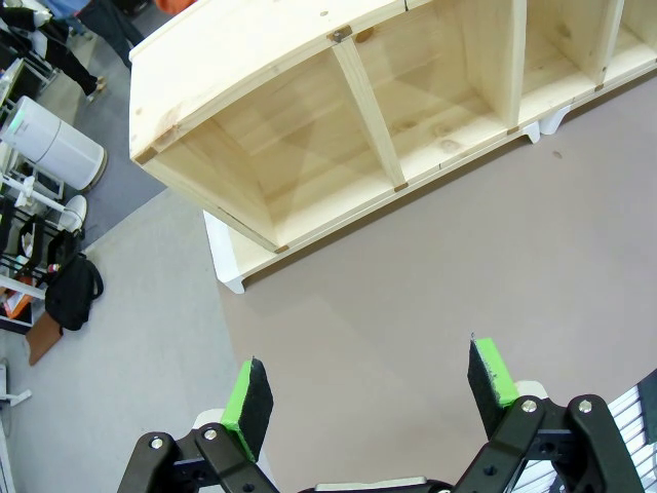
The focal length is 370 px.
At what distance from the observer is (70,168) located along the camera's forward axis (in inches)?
83.94

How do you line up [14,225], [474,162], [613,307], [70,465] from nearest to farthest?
[613,307]
[474,162]
[70,465]
[14,225]

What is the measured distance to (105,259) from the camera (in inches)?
78.77

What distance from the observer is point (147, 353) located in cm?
165.9

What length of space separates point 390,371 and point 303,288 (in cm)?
18.3

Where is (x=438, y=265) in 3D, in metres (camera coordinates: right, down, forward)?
(0.156, 0.019, 0.509)

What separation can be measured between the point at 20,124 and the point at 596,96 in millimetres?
2742

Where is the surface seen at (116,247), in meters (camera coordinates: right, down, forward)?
(-1.268, -0.030, 1.987)

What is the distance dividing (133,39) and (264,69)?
311.4cm

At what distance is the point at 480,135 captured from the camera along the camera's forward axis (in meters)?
0.467

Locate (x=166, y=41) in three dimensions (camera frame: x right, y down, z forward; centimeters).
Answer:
(-17.5, -22.9, 33.4)

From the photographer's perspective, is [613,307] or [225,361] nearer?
[613,307]

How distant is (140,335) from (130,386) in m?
0.276

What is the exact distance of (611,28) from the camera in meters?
0.317

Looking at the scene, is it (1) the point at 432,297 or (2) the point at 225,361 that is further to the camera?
(2) the point at 225,361

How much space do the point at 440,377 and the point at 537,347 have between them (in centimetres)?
13.6

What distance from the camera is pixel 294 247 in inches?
21.03

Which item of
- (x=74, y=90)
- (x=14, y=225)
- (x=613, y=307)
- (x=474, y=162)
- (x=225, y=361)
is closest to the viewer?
(x=613, y=307)

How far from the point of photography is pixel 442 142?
0.483 meters

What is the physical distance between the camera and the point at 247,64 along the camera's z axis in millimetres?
270

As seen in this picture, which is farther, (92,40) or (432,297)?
(92,40)

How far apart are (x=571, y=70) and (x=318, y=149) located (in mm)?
429

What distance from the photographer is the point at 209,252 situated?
1693mm
